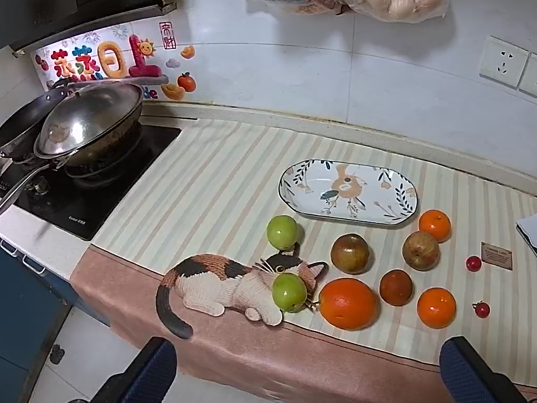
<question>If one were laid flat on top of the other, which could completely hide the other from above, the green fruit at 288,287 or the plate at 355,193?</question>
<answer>The plate</answer>
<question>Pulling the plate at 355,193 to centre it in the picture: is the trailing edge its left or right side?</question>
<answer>Right</answer>
